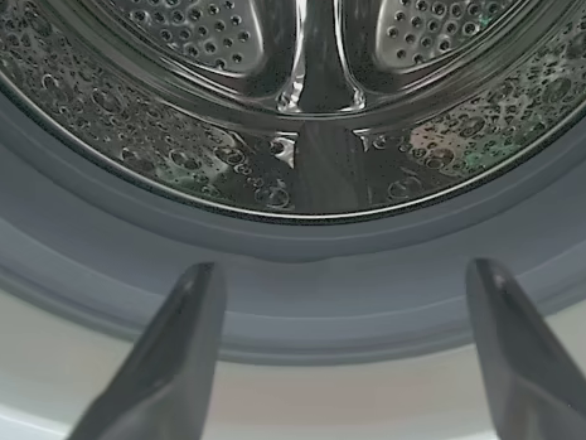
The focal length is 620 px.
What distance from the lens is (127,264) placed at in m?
0.24

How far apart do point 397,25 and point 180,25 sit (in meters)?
0.19

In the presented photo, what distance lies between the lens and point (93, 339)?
0.806 feet

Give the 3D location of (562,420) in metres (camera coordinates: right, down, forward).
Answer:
(0.032, 0.024, 0.070)

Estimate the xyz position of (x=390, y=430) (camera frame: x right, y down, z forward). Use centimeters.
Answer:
(4.5, 9.8, 27.8)

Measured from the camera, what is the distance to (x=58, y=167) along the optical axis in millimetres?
256

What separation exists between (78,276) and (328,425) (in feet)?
0.42

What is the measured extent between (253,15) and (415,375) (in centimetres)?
36.9

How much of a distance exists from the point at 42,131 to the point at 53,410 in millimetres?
120

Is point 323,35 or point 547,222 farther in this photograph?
point 323,35

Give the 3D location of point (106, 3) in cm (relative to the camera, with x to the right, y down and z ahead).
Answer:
(-16.1, -18.7, 54.2)

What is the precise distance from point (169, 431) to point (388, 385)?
0.641 feet

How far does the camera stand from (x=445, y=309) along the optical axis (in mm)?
230

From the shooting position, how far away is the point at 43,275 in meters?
0.22

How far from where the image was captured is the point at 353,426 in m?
0.28

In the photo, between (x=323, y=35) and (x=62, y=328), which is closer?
(x=62, y=328)

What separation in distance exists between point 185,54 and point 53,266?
0.36m

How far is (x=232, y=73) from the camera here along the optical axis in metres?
0.56

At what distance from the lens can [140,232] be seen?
253 mm

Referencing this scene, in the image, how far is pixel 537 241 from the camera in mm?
224
